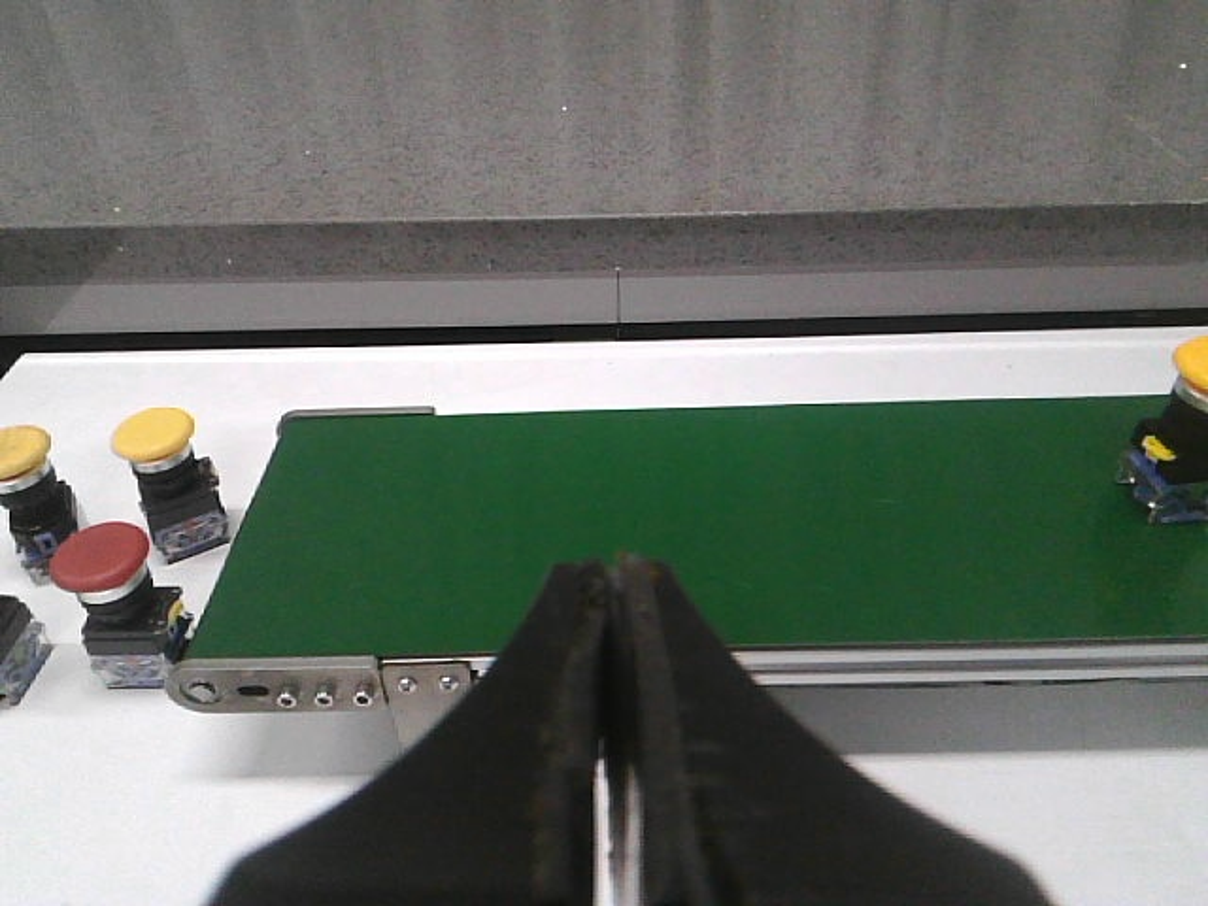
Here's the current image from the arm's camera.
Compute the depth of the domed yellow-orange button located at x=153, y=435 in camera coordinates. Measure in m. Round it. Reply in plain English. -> The estimated depth of the domed yellow-orange button located at x=153, y=435 from the camera is 0.45 metres.
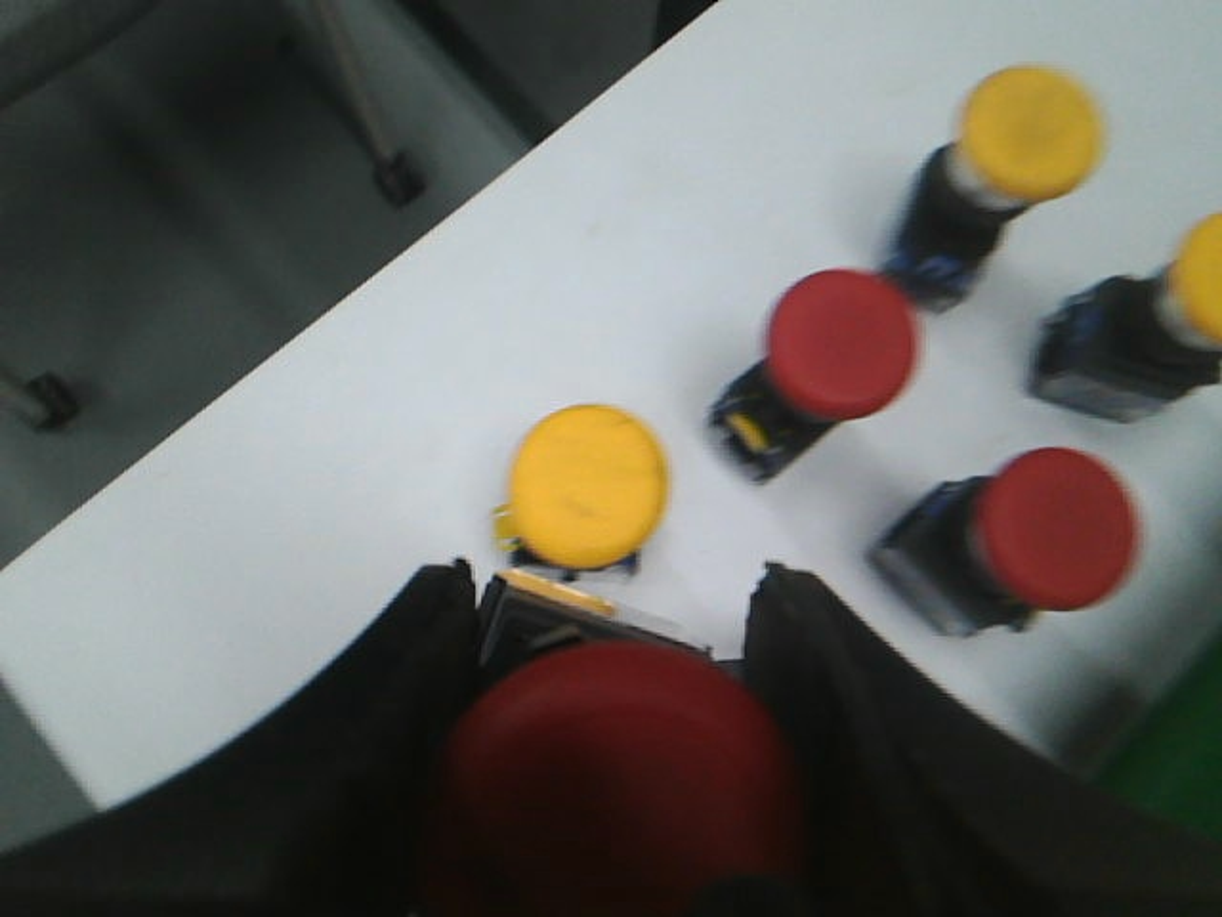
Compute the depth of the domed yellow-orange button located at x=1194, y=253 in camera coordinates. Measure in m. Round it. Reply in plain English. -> The estimated depth of the domed yellow-orange button located at x=1194, y=253 from the camera is 0.24 metres.
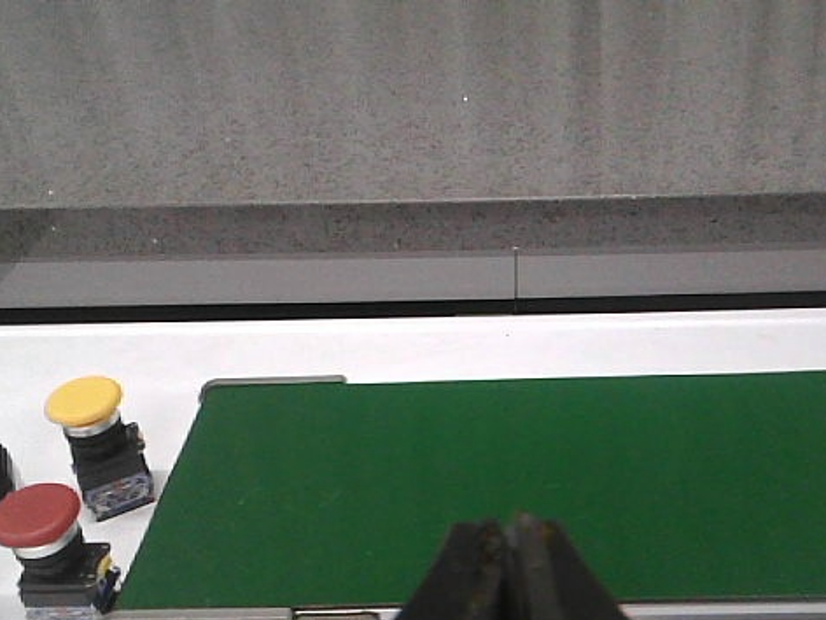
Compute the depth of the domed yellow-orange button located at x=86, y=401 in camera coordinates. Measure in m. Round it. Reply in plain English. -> The estimated depth of the domed yellow-orange button located at x=86, y=401 from the camera is 0.45 metres.
